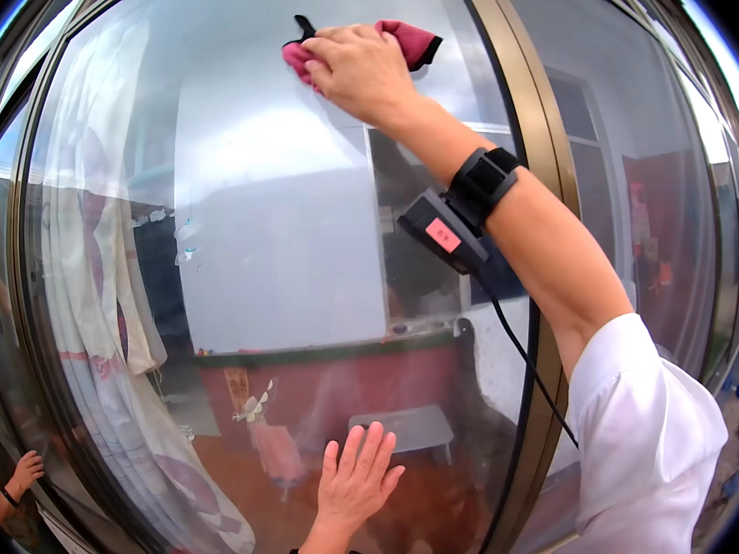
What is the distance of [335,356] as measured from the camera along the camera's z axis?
4.626 ft

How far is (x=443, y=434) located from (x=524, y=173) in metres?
1.514

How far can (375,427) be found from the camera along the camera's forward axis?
10.84 inches

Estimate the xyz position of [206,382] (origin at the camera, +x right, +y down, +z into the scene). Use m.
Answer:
(-1.250, 0.818, 1.829)

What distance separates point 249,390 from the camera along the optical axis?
1569mm

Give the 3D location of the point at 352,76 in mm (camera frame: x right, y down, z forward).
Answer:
(-12, -163, 189)

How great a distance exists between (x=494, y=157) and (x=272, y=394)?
0.981ft

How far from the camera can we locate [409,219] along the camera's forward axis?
0.195 meters

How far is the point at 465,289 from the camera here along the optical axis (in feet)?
5.543

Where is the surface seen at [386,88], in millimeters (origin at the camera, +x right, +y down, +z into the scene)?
(15, -151, 191)

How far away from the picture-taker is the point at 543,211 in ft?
0.528

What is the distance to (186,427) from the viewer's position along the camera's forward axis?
270 millimetres

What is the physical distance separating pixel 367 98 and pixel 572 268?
195 millimetres

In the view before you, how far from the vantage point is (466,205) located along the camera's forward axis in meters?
0.194

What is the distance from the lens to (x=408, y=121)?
0.186m
